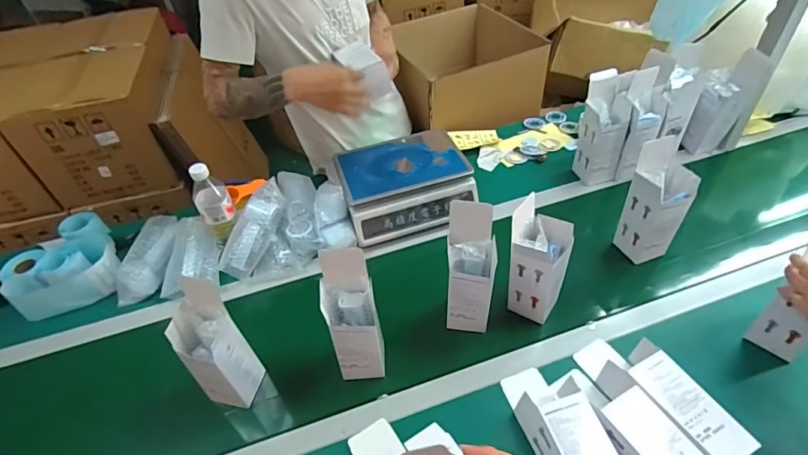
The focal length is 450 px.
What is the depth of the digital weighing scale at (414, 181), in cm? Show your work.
Edge pixels: (346, 204), (473, 169)
Actual size ≈ 30.6 cm
Size in pixels = √((473 − 346)² + (204 − 169)²) = 132 px
Distance = focal length × actual size / size in pixels = 450 × 30.6 / 132 = 104.3 cm
